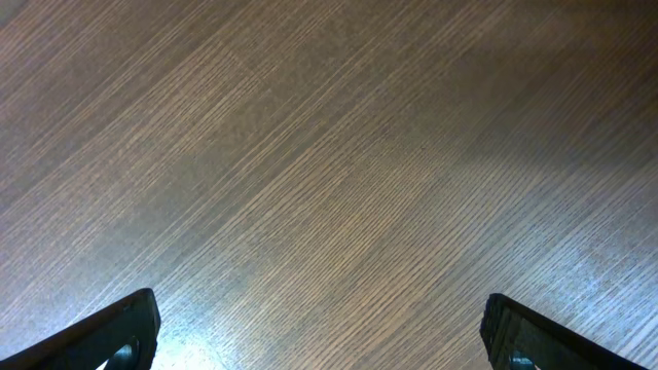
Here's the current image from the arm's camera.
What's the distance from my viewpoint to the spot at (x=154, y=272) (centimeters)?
That's 25.3 cm.
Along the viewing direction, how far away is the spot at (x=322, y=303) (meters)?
Roughly 0.244 m from the viewpoint.
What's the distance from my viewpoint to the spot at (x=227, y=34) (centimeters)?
Looks like 26.2 cm.
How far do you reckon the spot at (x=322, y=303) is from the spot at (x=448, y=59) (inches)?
Just about 8.1 in.
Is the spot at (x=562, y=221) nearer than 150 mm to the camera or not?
no
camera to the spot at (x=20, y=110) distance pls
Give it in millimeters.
Its depth is about 267 mm.
